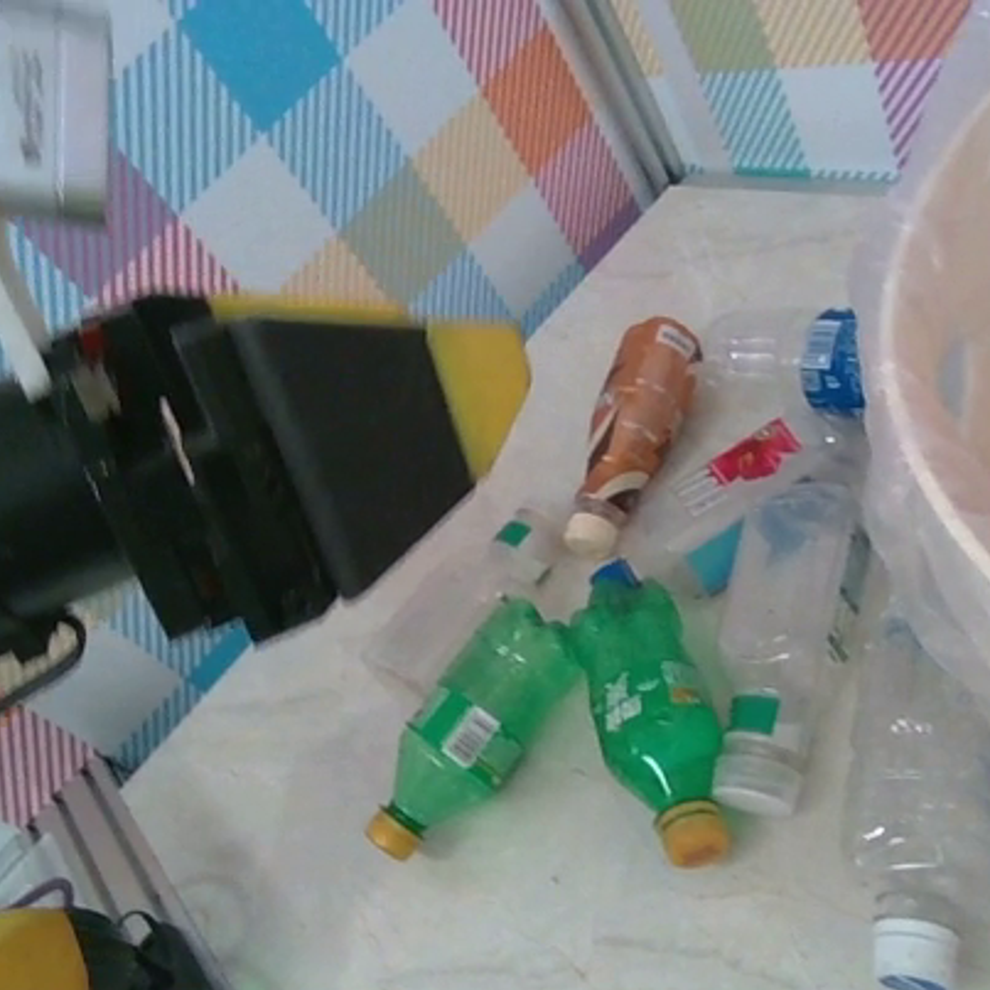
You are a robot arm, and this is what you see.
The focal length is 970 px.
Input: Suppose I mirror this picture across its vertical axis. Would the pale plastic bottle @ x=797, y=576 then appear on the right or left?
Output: Left
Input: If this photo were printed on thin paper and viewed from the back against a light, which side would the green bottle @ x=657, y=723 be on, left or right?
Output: Left
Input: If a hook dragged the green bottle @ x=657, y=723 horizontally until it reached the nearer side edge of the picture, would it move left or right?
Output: Right
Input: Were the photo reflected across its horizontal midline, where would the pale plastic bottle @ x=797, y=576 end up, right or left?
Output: Right
